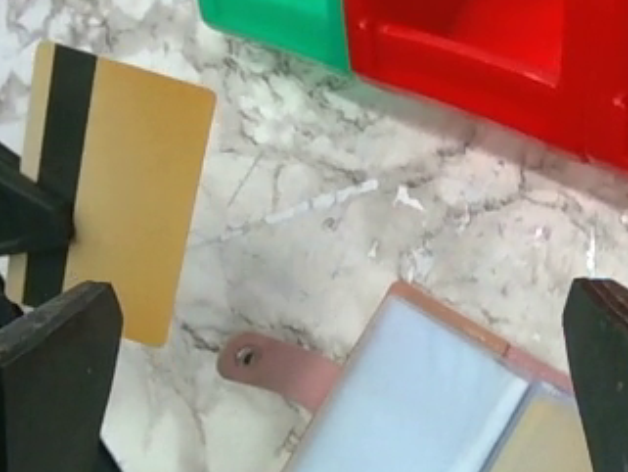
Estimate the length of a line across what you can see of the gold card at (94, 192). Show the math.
Real size ~ 4.7 cm
Edge pixels: (38, 181), (192, 212)
Size in pixels = sqrt((192 - 38)**2 + (212 - 181)**2) = 157 px
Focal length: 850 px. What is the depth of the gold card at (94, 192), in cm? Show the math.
Distance from the camera = focal length * real size / size in pixels = 850 * 4.7 / 157 = 25.4 cm
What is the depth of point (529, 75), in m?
0.291
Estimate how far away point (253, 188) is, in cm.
41.5
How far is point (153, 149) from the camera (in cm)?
24.2
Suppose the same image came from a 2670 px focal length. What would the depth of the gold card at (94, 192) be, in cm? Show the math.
Distance from the camera = focal length * real size / size in pixels = 2670 * 4.7 / 157 = 79.9 cm
